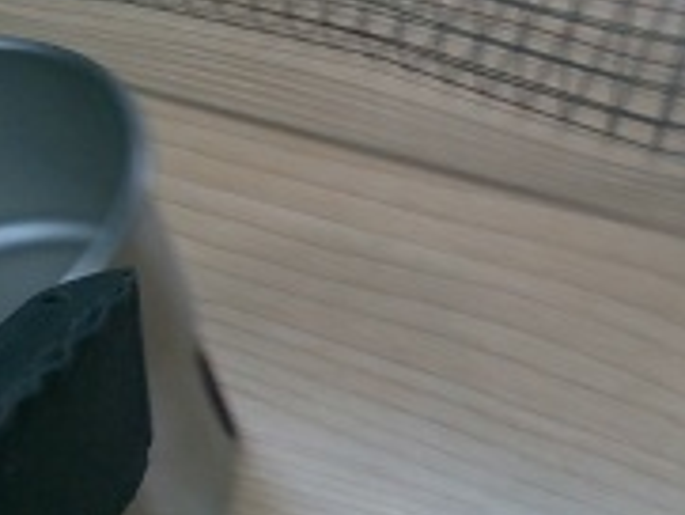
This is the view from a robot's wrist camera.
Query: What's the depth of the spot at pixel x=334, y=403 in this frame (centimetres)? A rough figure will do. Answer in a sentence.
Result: The estimated depth of the spot at pixel x=334, y=403 from the camera is 18 cm.
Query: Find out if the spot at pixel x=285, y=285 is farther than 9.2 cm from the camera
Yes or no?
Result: yes
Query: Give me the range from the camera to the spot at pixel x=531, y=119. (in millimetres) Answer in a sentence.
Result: The distance between the lens and the spot at pixel x=531, y=119 is 233 mm.
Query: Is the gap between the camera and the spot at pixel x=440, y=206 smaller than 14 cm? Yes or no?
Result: no
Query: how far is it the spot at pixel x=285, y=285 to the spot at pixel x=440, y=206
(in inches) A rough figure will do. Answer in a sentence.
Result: The real-world distance between the spot at pixel x=285, y=285 and the spot at pixel x=440, y=206 is approximately 2 in.
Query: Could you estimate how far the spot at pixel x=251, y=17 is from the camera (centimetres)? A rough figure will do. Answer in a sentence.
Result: Seen from the camera, the spot at pixel x=251, y=17 lies at a depth of 28 cm.
